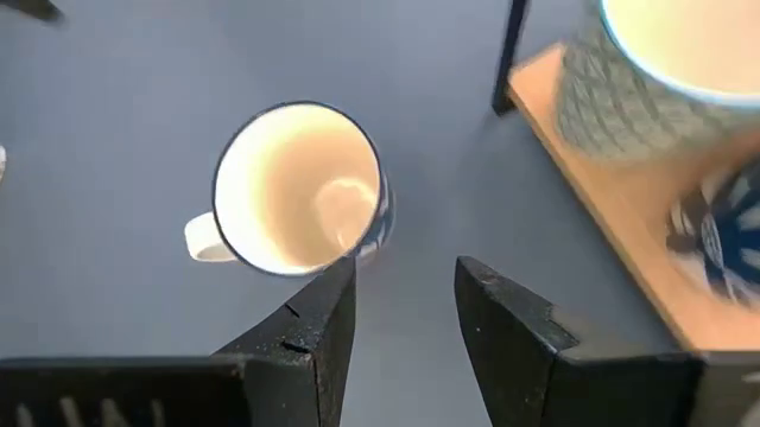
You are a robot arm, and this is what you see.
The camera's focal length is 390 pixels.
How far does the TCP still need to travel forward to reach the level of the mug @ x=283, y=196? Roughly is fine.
Roughly 5 inches
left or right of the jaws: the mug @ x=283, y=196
Left
